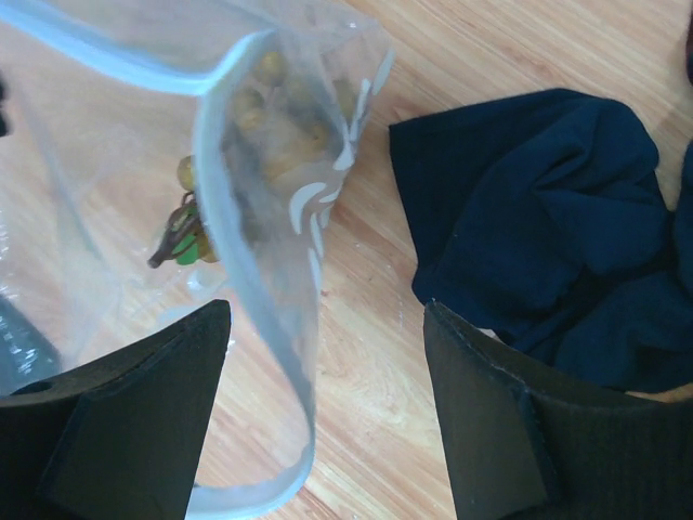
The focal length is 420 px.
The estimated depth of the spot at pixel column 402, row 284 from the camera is 332 mm.
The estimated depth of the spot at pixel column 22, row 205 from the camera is 396 mm.
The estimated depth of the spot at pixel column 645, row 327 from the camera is 243 mm.
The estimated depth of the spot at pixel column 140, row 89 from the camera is 369 mm.
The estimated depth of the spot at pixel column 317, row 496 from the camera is 350 mm.
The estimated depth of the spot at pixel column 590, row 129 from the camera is 259 mm.
